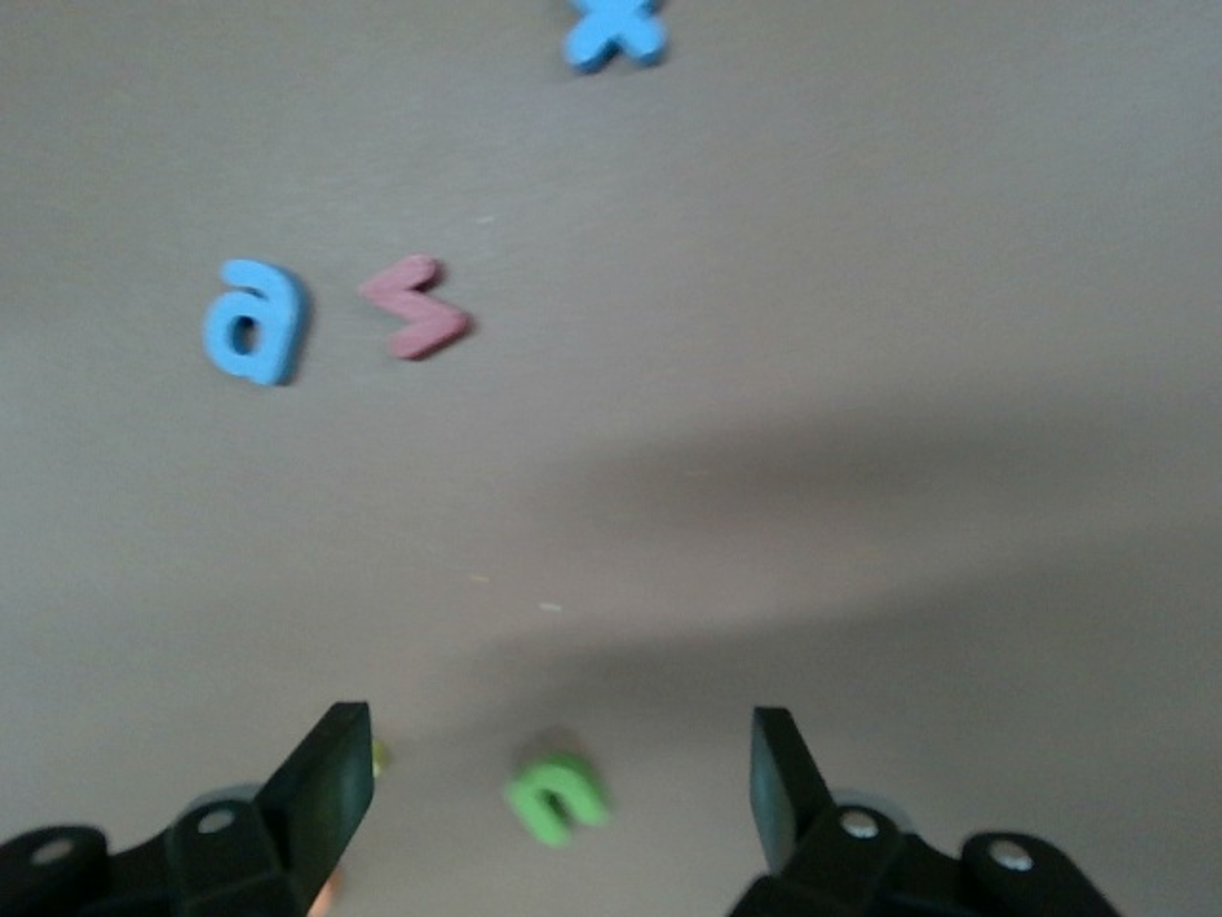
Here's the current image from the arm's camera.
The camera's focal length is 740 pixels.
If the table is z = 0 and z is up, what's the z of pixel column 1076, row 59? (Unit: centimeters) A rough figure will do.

0

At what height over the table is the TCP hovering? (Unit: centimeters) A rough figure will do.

6

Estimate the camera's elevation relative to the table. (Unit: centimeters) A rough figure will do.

21

